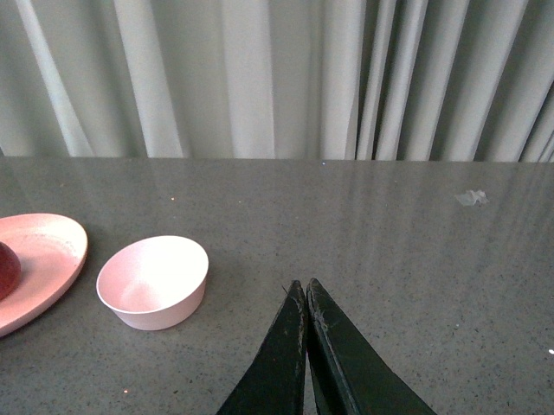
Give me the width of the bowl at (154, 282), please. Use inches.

Approximately 4.7 in.

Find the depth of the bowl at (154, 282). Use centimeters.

Its depth is about 42.5 cm.

